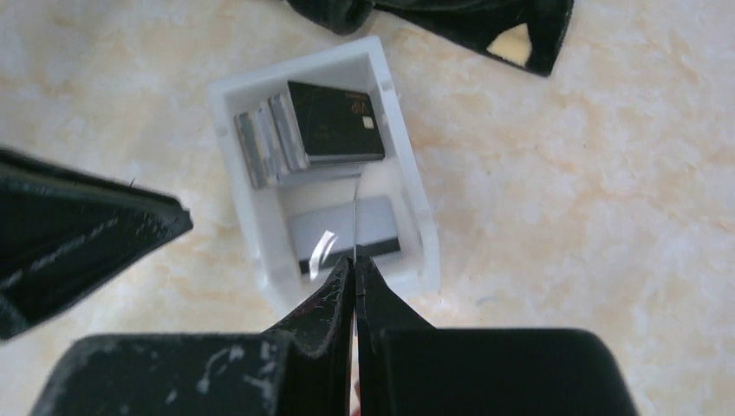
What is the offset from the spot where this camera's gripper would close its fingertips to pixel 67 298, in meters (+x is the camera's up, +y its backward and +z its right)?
(-0.018, -0.013, -0.128)

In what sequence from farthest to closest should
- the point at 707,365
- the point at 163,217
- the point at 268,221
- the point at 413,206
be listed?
the point at 707,365, the point at 268,221, the point at 413,206, the point at 163,217

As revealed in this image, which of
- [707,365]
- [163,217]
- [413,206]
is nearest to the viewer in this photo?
[163,217]

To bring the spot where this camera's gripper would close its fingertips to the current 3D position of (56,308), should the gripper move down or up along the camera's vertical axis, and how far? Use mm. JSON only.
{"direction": "down", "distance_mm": 22}

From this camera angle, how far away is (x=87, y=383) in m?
0.031

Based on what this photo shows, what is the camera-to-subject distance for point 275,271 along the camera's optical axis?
25.1cm

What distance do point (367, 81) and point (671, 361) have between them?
0.342 m

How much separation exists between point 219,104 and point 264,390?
24.5 centimetres

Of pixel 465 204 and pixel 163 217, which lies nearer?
pixel 163 217

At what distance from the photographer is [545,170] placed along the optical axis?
32.0 cm

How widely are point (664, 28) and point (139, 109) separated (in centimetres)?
46.4

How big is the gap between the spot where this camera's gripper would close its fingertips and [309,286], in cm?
17.7

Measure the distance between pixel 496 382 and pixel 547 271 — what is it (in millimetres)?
321

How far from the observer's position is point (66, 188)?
0.508ft

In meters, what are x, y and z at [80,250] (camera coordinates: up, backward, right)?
(-0.018, -0.165, -0.128)

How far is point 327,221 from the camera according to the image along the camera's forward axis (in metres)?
0.317

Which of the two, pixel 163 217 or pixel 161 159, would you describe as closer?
pixel 163 217

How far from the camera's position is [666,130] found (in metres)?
0.321

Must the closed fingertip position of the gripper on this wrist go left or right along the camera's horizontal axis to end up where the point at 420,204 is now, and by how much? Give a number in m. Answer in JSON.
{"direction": "right", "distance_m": 0.038}

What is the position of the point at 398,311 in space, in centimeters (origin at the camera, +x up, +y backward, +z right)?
(-2.4, -8.9, 0.7)

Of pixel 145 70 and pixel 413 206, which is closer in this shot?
pixel 413 206

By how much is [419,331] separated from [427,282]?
239 mm

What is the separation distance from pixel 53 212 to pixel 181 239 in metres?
0.168

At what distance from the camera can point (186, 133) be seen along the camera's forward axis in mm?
322

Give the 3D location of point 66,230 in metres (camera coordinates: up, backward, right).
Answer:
(-0.009, -0.160, -0.130)

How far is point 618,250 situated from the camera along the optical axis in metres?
0.318

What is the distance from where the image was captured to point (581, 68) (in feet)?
1.061
